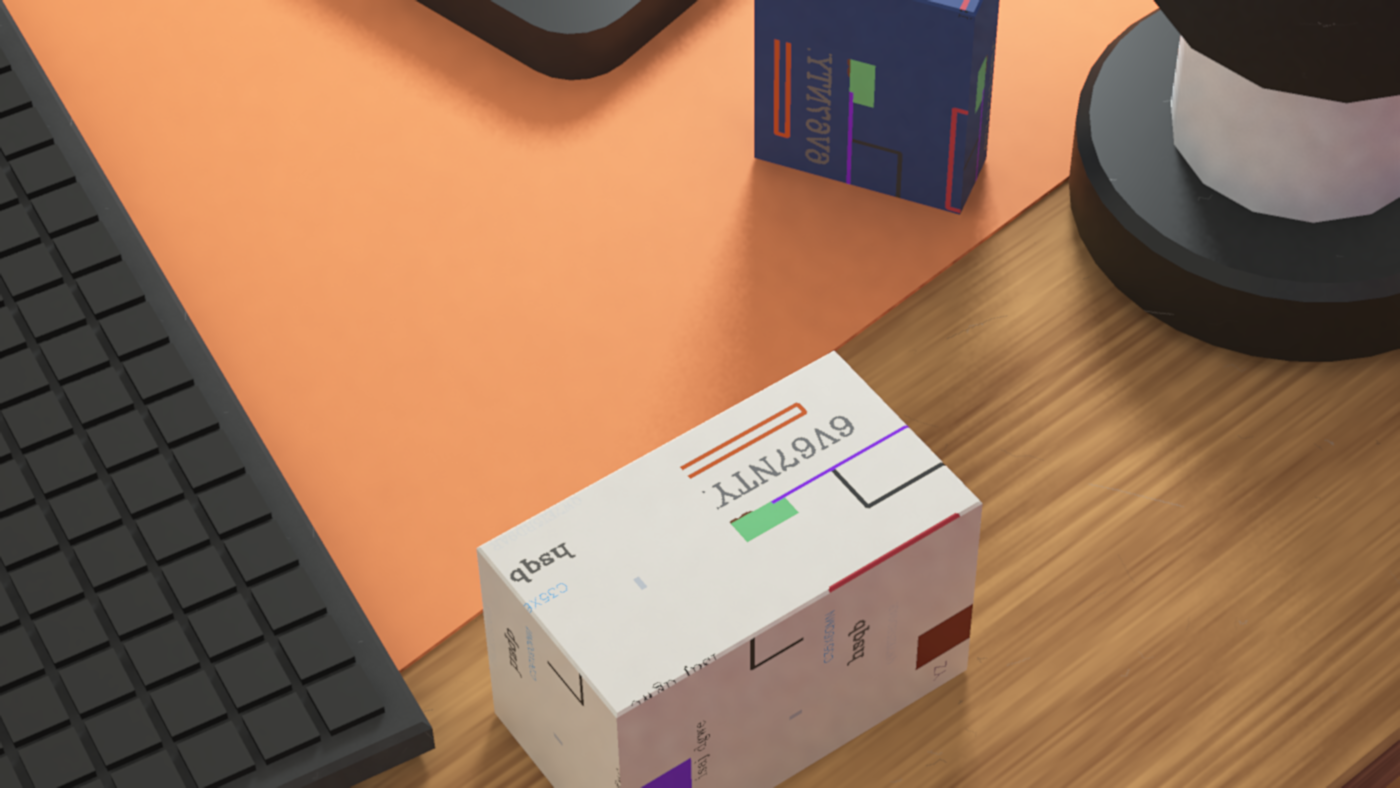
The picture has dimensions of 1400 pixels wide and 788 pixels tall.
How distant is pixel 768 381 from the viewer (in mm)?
935

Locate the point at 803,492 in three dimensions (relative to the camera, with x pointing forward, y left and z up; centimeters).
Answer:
(81.2, -2.7, -2.6)

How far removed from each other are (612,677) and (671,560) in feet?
0.128

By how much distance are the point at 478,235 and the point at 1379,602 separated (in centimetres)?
29.9

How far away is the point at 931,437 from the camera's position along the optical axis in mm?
922

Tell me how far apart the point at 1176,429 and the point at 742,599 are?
19.1 cm

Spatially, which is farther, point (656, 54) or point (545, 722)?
point (656, 54)

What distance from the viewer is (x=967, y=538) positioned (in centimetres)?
81.7

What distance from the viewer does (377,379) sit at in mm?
937

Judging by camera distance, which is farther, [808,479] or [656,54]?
[656,54]

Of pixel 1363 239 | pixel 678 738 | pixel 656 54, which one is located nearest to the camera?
pixel 678 738

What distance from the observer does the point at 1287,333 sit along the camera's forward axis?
36.33 inches

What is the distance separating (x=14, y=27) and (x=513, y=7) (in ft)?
0.539

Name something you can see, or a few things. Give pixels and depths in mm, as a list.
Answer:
- box (734,595): 791 mm

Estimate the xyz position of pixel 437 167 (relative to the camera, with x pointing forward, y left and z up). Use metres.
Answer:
(0.994, 0.084, 0.072)

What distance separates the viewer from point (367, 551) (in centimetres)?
89.5

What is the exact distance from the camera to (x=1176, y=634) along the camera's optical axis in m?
0.875

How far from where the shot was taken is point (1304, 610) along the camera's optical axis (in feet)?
2.887
